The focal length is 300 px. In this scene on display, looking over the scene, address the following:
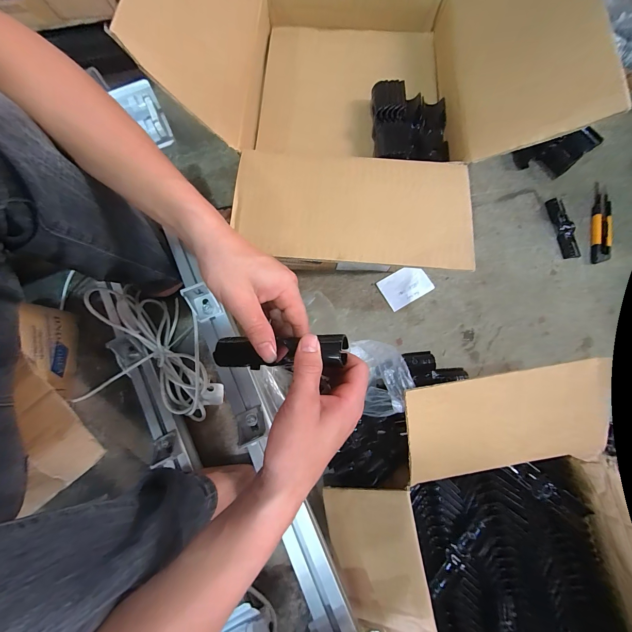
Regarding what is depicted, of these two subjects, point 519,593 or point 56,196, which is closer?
point 56,196

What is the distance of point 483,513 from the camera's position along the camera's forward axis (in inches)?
17.30

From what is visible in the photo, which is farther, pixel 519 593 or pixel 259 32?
pixel 259 32

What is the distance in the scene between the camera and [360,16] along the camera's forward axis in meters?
0.48

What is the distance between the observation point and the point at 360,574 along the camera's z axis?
40.9cm

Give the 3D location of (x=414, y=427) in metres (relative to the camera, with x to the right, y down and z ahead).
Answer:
(0.119, 0.135, 0.363)

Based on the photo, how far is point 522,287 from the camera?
0.60 metres

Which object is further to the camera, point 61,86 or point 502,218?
point 502,218

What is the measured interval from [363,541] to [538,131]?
0.54 metres

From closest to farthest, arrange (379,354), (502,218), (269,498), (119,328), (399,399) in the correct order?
(269,498)
(399,399)
(379,354)
(119,328)
(502,218)

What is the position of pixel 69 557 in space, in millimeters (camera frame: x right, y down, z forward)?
(-170, 167, 208)

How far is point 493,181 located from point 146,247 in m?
0.69

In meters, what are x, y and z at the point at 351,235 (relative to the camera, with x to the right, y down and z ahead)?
(0.038, -0.086, 0.319)

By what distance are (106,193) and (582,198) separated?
84.4 cm

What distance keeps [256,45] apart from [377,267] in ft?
1.39

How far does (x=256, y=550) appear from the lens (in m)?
0.22

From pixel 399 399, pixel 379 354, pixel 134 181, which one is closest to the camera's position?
pixel 134 181

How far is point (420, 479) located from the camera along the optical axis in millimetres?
385

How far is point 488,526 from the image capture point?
0.43 meters

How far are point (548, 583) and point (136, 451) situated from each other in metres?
0.66

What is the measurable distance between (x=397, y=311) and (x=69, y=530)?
20.81 inches

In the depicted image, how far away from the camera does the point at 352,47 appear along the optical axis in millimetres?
482

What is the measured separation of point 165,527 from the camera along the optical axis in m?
0.28
